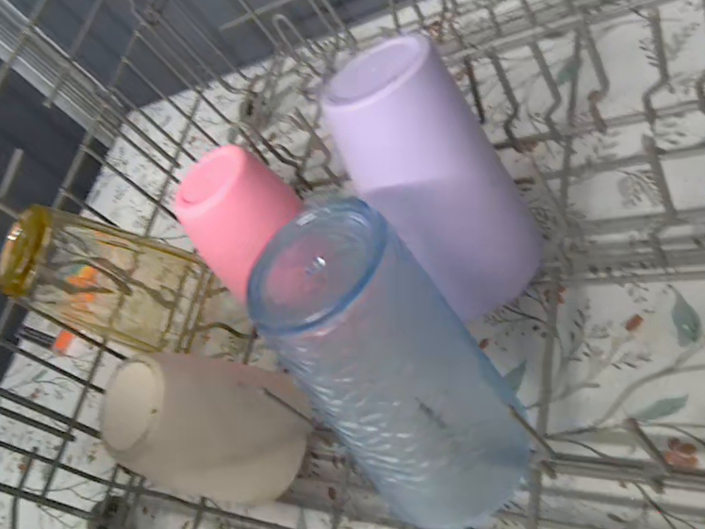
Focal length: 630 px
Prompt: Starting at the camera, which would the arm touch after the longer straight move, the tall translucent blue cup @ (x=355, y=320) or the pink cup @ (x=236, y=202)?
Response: the pink cup

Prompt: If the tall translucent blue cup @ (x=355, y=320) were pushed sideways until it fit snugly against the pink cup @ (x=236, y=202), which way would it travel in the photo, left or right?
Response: left

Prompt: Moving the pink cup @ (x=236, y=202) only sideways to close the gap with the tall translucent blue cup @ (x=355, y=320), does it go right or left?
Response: right

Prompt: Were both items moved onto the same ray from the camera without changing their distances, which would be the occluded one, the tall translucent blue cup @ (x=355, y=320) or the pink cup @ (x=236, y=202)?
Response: the pink cup

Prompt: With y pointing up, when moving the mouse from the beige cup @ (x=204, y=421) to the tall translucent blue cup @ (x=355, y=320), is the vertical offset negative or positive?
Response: positive

